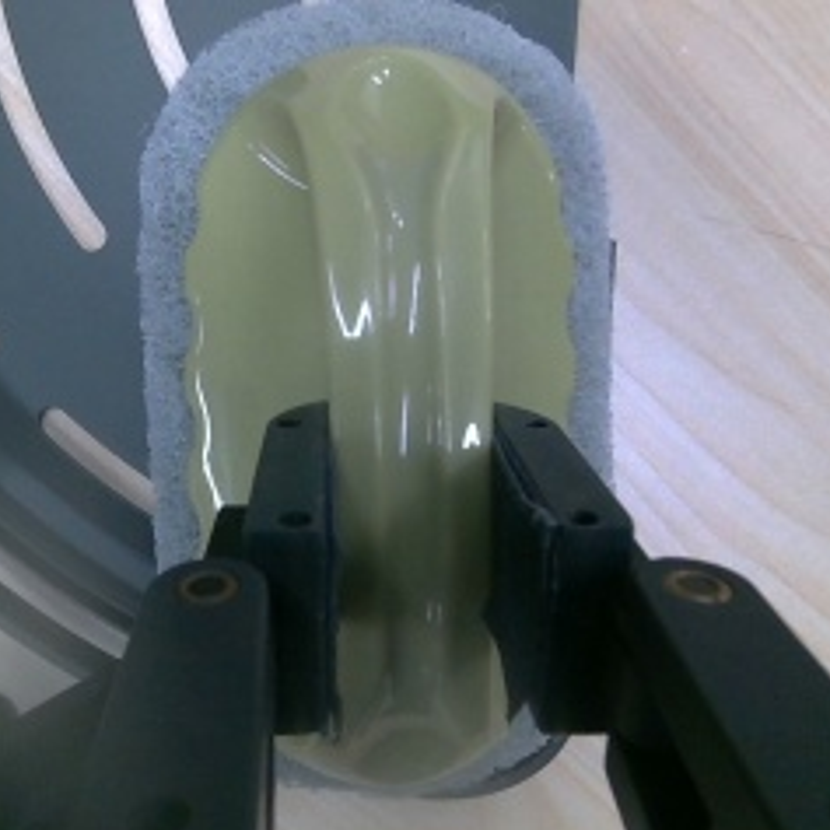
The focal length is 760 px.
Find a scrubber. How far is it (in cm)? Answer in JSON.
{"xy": [372, 239], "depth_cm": 9.3}
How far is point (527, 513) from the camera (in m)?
0.081
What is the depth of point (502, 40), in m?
0.125
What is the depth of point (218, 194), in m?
0.114
